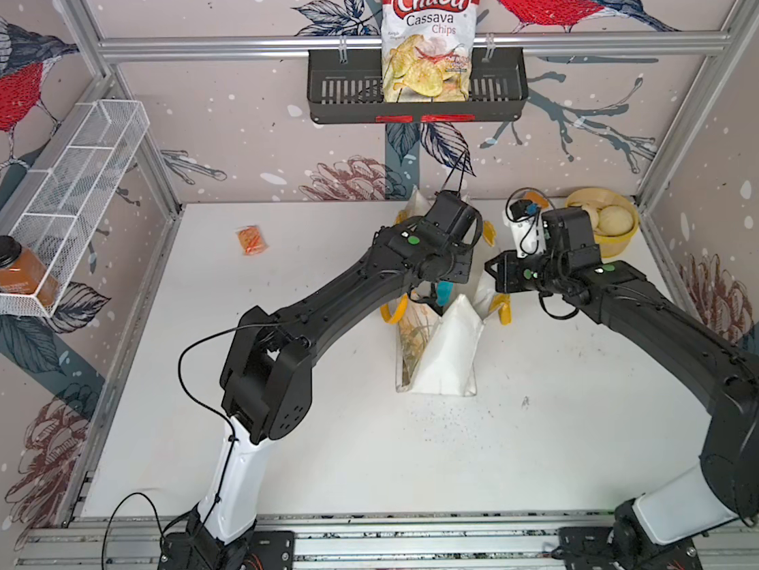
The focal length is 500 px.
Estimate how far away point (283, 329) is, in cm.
53.2
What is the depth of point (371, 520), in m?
0.804
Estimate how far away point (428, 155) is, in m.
1.201
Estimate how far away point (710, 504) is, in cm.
51.6
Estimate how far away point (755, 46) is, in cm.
91.5
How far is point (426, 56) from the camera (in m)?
0.871
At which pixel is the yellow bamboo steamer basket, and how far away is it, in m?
(615, 218), 1.114 m
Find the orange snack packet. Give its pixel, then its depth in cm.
(253, 242), 113.2 cm
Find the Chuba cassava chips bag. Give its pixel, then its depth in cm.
(427, 2), 86.5 cm
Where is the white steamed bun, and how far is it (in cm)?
(611, 219), 111.3 cm
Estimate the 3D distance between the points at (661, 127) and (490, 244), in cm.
58.2
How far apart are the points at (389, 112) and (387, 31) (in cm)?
14.3
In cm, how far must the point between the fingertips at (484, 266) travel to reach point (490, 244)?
4.2
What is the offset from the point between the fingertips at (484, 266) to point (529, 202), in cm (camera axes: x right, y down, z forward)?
5.3, -10.8, -8.8
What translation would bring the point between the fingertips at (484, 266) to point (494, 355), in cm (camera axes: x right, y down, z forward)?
3.6, 17.7, 8.5
